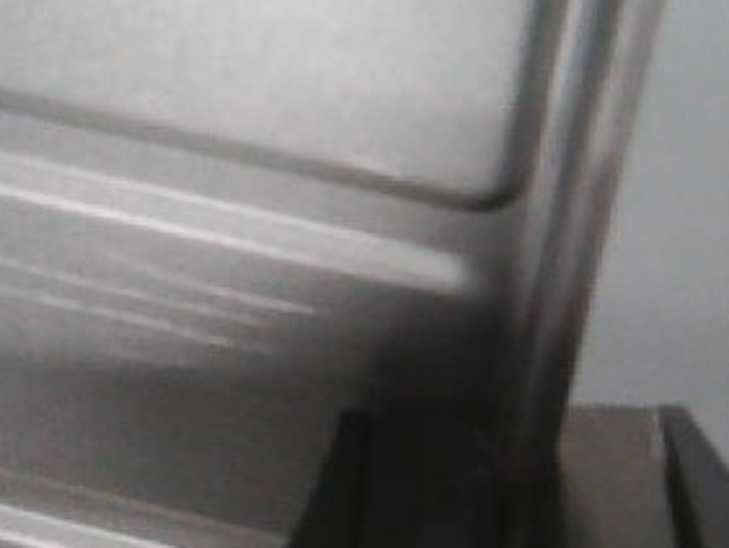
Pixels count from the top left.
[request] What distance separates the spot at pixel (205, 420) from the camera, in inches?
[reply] The spot at pixel (205, 420) sits about 5.0 inches away.
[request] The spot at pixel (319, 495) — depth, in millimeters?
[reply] I'd estimate 100 millimeters.
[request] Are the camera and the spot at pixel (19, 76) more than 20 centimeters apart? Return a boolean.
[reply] False
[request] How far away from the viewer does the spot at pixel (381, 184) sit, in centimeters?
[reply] Around 11.8 centimeters.
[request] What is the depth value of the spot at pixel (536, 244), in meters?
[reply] Approximately 0.114 meters.
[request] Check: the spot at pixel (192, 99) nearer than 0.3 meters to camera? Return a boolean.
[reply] True
